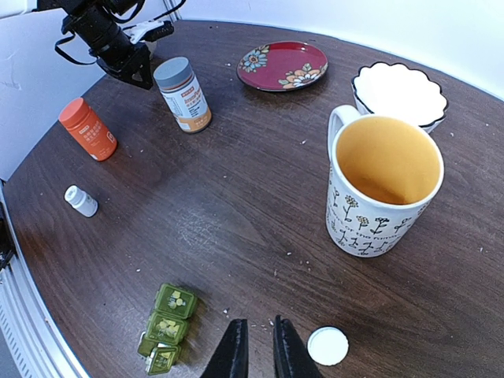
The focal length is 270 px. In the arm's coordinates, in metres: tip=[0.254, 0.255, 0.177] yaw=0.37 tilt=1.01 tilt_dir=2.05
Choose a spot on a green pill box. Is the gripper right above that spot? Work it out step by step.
Green pill box: pixel (174, 301)
Spot straight below the gripper: (290, 338)
Error right in the image ≈ -0.113 m
Error up in the image ≈ 0.036 m
Image right, in the arm's axes = (cos(yaw), sin(yaw)) = (cos(0.37), sin(0.37)) = (0.932, 0.362)
Image up, in the arm's axes = (-sin(yaw), cos(yaw)) = (-0.362, 0.932)
Move = error right × image right + error up × image up = -0.113 × (0.932, 0.362) + 0.036 × (-0.362, 0.932) = (-0.118, -0.007) m
Goal = tip + move = (0.254, 0.255) + (-0.118, -0.007) = (0.136, 0.248) m
Length of the move = √((-0.118)² + (-0.007)²) = 0.118 m
Lined up (within 0.02 m)? 0.118 ≥ 0.02, so no
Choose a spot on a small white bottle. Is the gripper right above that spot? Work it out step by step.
Small white bottle: pixel (81, 201)
Spot straight below the gripper: (290, 338)
Error right in the image ≈ -0.277 m
Error up in the image ≈ 0.162 m
Image right, in the arm's axes = (cos(yaw), sin(yaw)) = (cos(0.37), sin(0.37)) = (0.932, 0.362)
Image up, in the arm's axes = (-sin(yaw), cos(yaw)) = (-0.362, 0.932)
Move = error right × image right + error up × image up = -0.277 × (0.932, 0.362) + 0.162 × (-0.362, 0.932) = (-0.317, 0.051) m
Goal = tip + move = (0.254, 0.255) + (-0.317, 0.051) = (-0.063, 0.306) m
Length of the move = √((-0.317)² + 0.051²) = 0.321 m
Lined up (within 0.02 m)? 0.321 ≥ 0.02, so no
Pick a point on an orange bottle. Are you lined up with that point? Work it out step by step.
Orange bottle: pixel (79, 120)
Spot straight below the gripper: (290, 338)
Error right in the image ≈ -0.281 m
Error up in the image ≈ 0.268 m
Image right, in the arm's axes = (cos(yaw), sin(yaw)) = (cos(0.37), sin(0.37)) = (0.932, 0.362)
Image up, in the arm's axes = (-sin(yaw), cos(yaw)) = (-0.362, 0.932)
Move = error right × image right + error up × image up = -0.281 × (0.932, 0.362) + 0.268 × (-0.362, 0.932) = (-0.359, 0.148) m
Goal = tip + move = (0.254, 0.255) + (-0.359, 0.148) = (-0.105, 0.403) m
Length of the move = √((-0.359)² + 0.148²) = 0.388 m
Lined up (within 0.02 m)? 0.388 ≥ 0.02, so no
